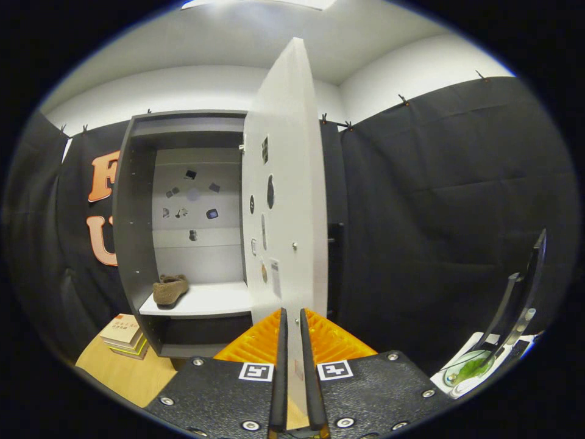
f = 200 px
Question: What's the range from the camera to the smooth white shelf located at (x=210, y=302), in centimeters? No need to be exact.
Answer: It's roughly 51 centimeters from the lens.

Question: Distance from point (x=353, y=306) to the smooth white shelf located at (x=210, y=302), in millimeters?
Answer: Roughly 944 millimeters in a straight line.

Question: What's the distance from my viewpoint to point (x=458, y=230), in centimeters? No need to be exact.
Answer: About 63 centimeters from the camera.

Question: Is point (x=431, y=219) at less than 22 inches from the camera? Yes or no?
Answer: No.

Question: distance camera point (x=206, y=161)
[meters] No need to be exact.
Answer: Roughly 0.73 meters.

